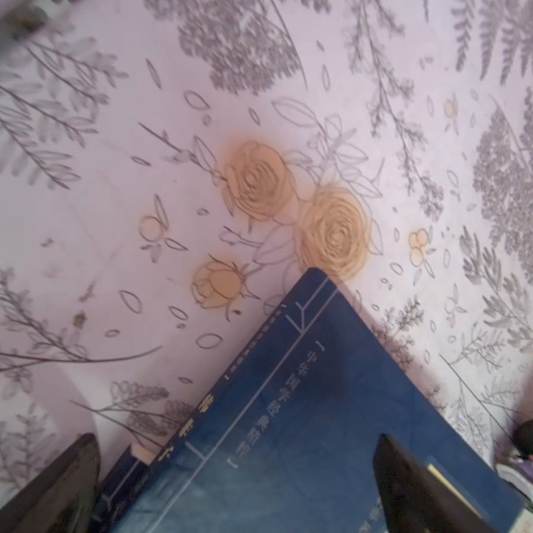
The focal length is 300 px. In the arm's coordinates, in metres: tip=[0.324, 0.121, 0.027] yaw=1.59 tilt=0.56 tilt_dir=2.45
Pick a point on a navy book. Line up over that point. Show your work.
Navy book: at (252, 471)
Where the gripper would land: (215, 421)
Offset right in the picture ≈ 0.006 m
Offset up in the picture ≈ -0.008 m
Picture right, in the arm's axes = (cos(yaw), sin(yaw)) = (cos(1.59), sin(1.59)) = (-0.019, 1.000)
Picture up, in the arm's axes = (-sin(yaw), cos(yaw)) = (-1.000, -0.019)
Move = offset right × picture right + offset up × picture up = 0.006 × (-0.019, 1.000) + (-0.008) × (-1.000, -0.019) = (0.008, 0.006) m
New position = tip + move = (0.324, 0.121) + (0.008, 0.006) = (0.332, 0.127) m
Distance to move = √(0.008² + 0.006²) = 0.010 m
Lined up before moving (within 0.02 m)? 0.010 < 0.02, so yes
